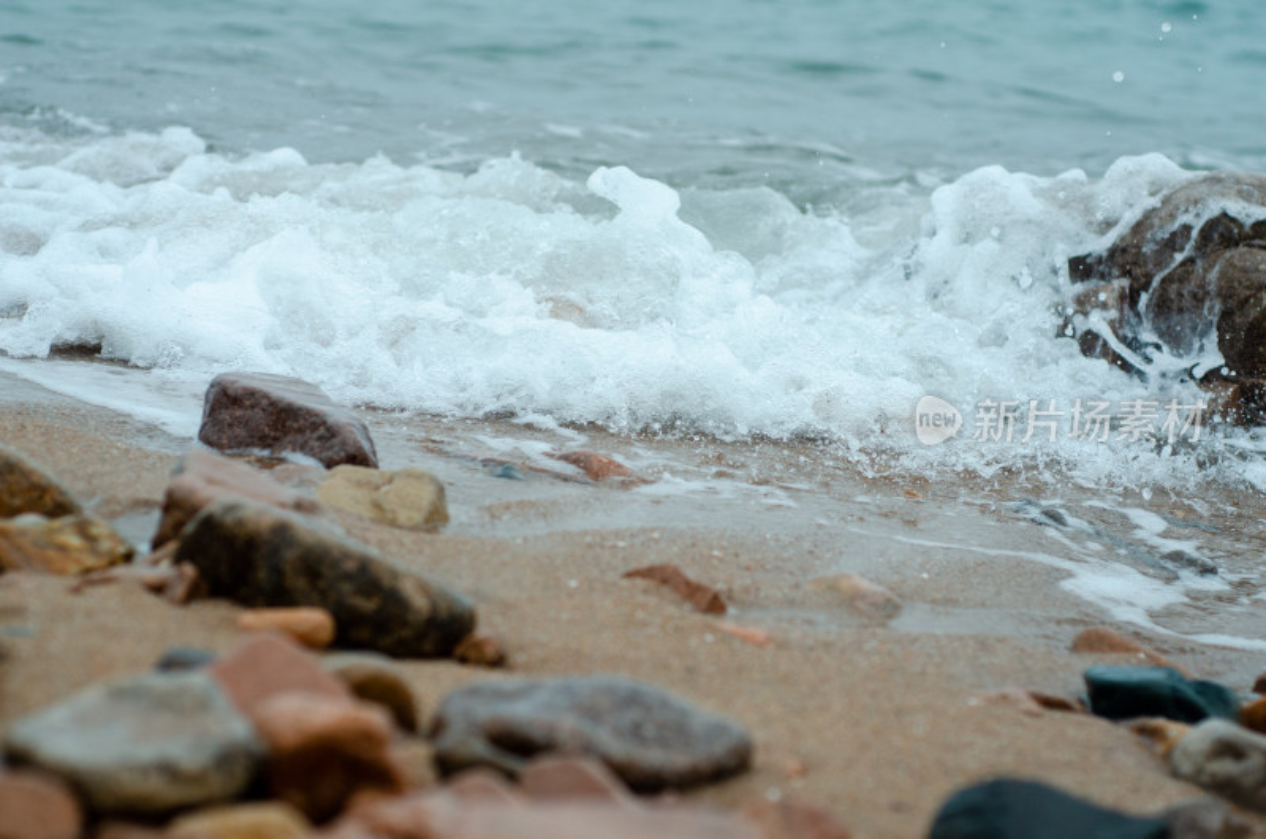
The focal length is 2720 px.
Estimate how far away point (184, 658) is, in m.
1.313
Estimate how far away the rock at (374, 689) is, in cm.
131.2
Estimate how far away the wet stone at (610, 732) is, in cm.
130.1
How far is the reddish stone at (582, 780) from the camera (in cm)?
124.9
